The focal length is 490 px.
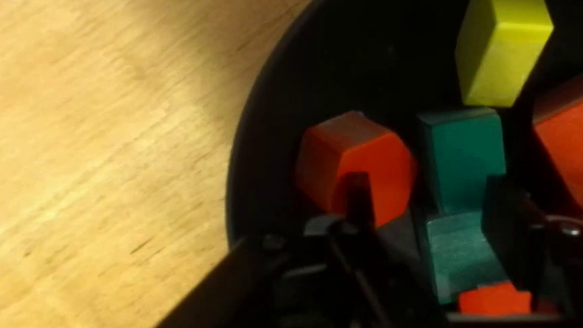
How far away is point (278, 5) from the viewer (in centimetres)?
19.1

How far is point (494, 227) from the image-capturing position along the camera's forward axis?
15.3 centimetres

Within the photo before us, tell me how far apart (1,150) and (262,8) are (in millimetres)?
120

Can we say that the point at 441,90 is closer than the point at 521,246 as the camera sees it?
No

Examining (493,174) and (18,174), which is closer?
(493,174)

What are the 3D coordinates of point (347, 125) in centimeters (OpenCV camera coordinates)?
(2.1, -1.4, 18.0)

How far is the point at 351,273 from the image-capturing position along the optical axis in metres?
0.10

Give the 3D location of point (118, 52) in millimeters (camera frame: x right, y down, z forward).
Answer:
(-66, -43, 200)

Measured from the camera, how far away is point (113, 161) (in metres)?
0.21

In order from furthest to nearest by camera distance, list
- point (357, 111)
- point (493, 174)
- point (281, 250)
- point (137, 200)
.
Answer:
point (137, 200) > point (357, 111) > point (493, 174) > point (281, 250)

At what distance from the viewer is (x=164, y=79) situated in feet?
0.66

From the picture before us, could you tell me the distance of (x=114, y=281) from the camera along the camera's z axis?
0.23 meters

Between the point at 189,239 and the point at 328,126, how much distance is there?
0.08m

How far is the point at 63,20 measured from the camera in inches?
7.80

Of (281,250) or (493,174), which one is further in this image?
(493,174)

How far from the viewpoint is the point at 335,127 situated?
17.9 centimetres

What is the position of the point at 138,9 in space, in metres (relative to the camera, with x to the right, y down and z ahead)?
(-0.057, -0.058, 0.195)

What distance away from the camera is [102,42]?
0.20 metres

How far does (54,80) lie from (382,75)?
0.13 m

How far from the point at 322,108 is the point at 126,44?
0.08 metres

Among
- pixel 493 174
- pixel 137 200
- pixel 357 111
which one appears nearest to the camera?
pixel 493 174

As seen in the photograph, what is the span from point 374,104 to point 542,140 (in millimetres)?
62

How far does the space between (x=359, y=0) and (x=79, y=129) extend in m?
0.12
